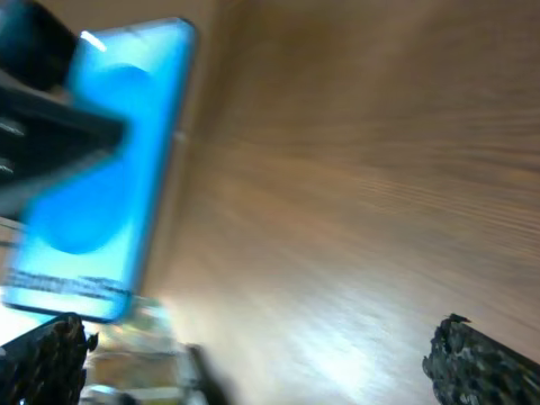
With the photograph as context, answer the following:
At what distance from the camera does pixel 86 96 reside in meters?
0.201

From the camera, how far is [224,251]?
540 mm

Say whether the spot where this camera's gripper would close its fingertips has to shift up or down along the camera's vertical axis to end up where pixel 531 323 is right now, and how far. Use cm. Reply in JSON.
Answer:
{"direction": "down", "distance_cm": 2.3}

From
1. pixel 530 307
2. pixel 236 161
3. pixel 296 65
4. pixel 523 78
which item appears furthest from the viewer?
pixel 236 161

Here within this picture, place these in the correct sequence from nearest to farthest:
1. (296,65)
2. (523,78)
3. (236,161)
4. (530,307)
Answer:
1. (530,307)
2. (523,78)
3. (296,65)
4. (236,161)

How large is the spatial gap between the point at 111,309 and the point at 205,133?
0.635 metres

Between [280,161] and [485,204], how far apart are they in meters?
0.256

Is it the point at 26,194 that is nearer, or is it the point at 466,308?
the point at 26,194

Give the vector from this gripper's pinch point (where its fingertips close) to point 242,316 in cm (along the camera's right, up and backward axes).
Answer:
(-3.2, -10.7, -35.6)

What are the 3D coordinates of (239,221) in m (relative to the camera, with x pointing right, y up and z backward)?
(-0.043, -0.026, -0.512)

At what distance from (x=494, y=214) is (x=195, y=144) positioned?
27.34 inches

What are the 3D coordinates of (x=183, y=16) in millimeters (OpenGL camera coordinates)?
(-188, 406, -788)

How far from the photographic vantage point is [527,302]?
17.7cm

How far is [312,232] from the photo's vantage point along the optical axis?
34.9 centimetres

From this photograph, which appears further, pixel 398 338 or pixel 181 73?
pixel 398 338

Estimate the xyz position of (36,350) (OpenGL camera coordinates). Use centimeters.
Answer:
(-4.8, -3.0, -7.4)

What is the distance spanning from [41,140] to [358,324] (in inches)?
9.40

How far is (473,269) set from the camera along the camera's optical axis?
20.4 cm

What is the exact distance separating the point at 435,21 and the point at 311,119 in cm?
15.4

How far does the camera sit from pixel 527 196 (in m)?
0.185

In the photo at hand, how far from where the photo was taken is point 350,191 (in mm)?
310

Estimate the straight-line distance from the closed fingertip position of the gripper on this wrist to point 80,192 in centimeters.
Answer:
12.9

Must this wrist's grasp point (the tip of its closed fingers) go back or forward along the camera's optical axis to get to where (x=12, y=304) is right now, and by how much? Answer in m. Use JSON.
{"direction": "forward", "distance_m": 0.075}

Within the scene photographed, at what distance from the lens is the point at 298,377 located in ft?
1.072

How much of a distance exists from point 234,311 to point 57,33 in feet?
1.188

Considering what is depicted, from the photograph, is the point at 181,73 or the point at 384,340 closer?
the point at 181,73

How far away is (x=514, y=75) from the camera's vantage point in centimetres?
20.2
